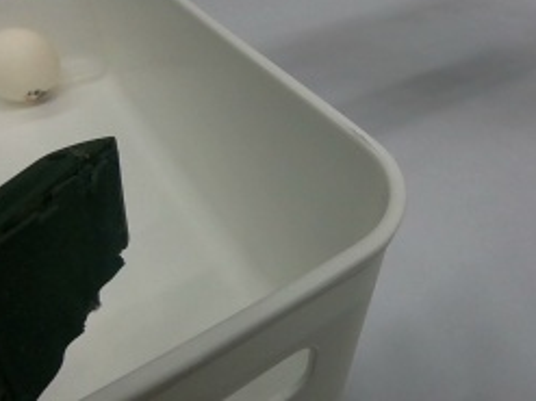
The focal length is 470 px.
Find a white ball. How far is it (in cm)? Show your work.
Position in the image: (18, 57)
Endpoints: (18, 29), (18, 100)
Size in pixels = 100 - 29 = 71 px
Actual size ≈ 4.1 cm
Depth = focal length × actual size / size in pixels = 470 × 4.1 / 71 = 27.1 cm
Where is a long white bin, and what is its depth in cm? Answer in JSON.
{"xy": [263, 185], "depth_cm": 14.9}
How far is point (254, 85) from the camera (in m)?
0.130
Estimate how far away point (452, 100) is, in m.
0.292
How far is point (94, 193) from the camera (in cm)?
7.3
